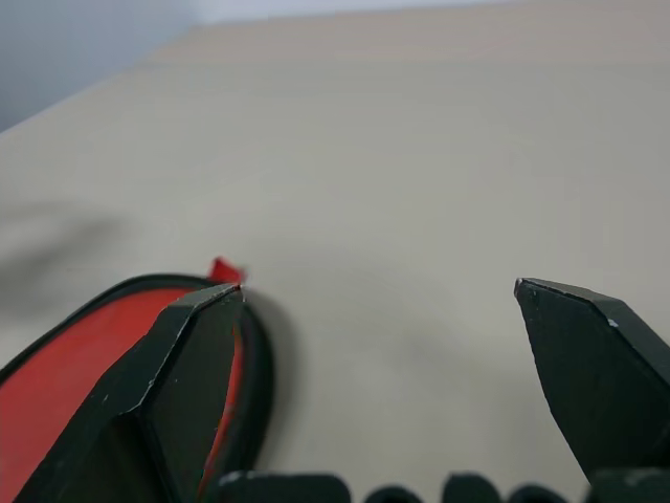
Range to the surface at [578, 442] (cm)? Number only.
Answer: 7.8
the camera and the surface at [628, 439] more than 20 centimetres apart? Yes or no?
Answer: no
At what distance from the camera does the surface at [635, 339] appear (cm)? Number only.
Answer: 6.7
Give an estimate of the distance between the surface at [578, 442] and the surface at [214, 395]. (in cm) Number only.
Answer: 7.1
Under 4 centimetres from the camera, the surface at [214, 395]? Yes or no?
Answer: no
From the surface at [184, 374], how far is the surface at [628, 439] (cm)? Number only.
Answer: 7.3
